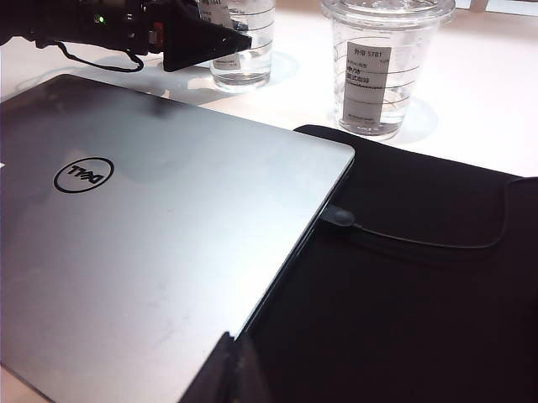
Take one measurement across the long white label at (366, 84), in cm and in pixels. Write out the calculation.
Physical span ≈ 3.0 cm
Edges: (345, 82), (384, 87)
Span in pixels = √((384 - 345)² + (87 - 82)²) = 39 px
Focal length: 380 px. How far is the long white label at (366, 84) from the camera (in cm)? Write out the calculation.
Depth = focal length · physical span / span in pixels = 380 · 3.0 / 39 = 29.2 cm
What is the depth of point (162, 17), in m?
0.324
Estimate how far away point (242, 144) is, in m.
0.290
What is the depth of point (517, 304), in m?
0.204
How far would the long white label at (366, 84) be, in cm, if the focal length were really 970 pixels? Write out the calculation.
Depth = focal length · physical span / span in pixels = 970 · 3.0 / 39 = 74.6 cm
